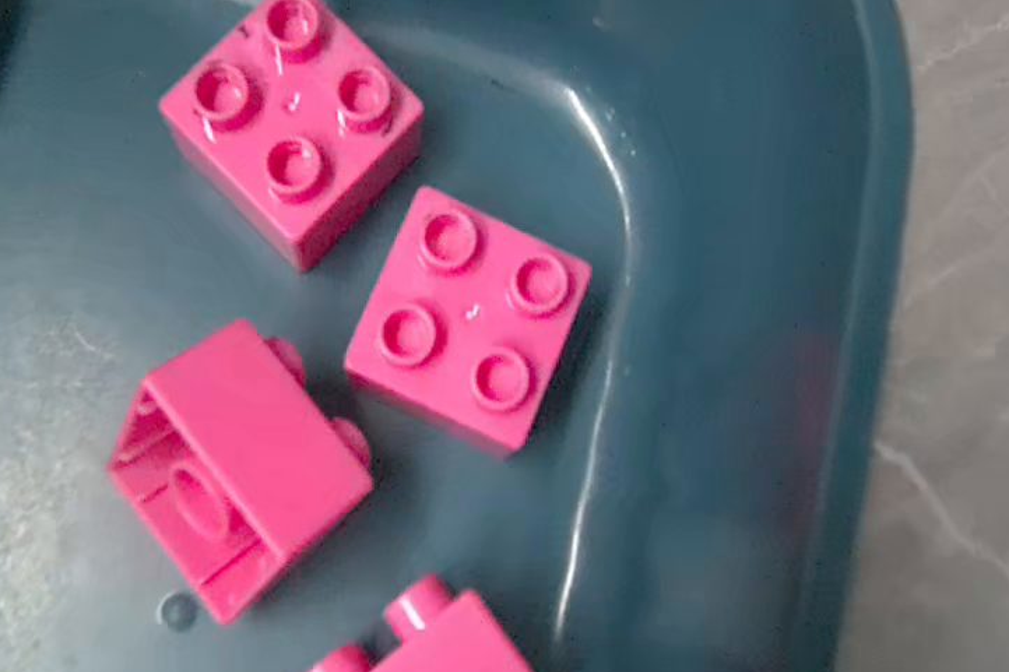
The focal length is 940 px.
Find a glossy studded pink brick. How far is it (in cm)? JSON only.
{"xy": [294, 118], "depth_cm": 15.7}
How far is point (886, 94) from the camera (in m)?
0.119
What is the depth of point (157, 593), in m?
0.163
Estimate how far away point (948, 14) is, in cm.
19.5
